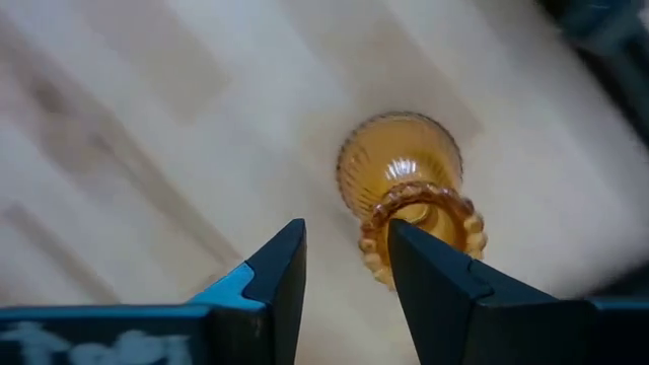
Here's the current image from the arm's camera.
From the surface at <383, 115>, how far is the surface at <432, 135>?
Somewhere around 0.033 m.
Quick one: depth of the surface at <383, 115>?
Maybe 0.183 m.
If I'm looking through this camera, how far away is the surface at <161, 274>?
Roughly 0.230 m.
